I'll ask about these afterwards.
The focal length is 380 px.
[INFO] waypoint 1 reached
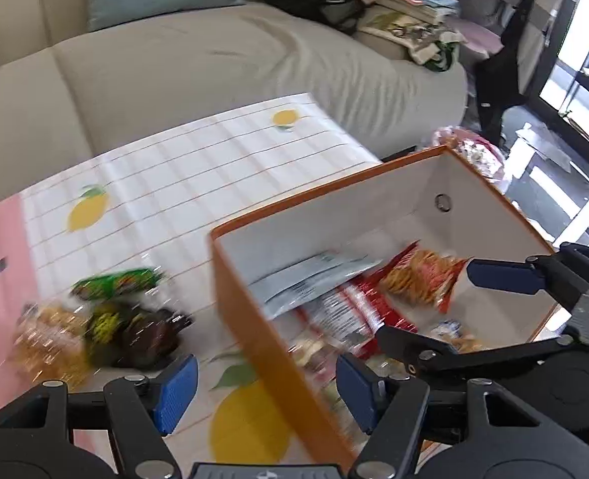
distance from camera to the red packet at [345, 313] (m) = 0.349
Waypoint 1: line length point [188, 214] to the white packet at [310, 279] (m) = 0.177
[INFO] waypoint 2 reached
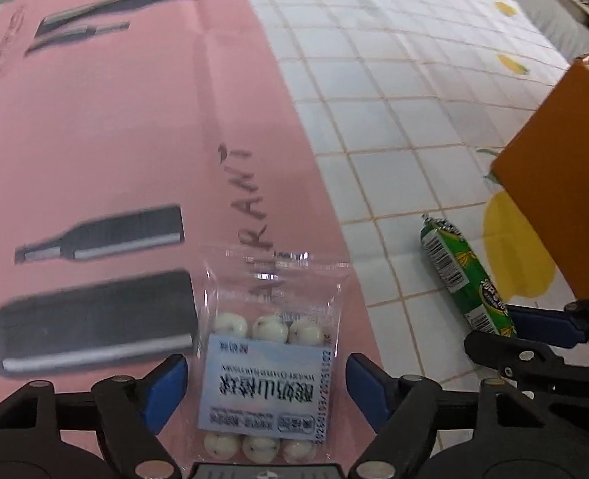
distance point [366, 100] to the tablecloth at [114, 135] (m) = 0.176
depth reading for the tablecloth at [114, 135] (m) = 0.213
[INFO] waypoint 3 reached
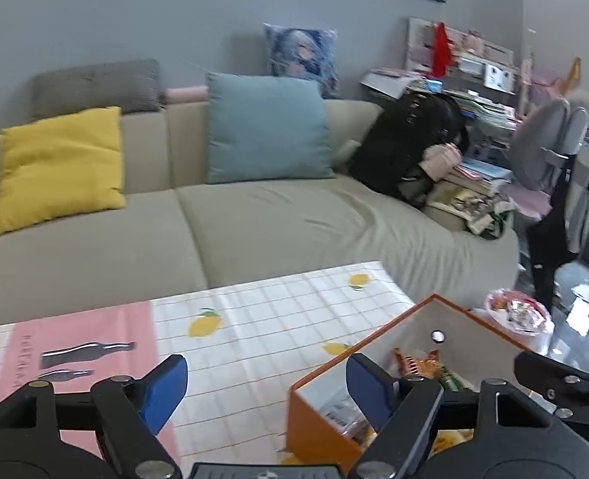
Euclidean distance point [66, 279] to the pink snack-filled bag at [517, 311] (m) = 1.213
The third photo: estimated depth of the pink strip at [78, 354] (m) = 0.531
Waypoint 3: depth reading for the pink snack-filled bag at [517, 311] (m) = 0.978
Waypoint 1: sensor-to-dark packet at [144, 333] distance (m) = 0.305
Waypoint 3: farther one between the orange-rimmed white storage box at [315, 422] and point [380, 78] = point [380, 78]
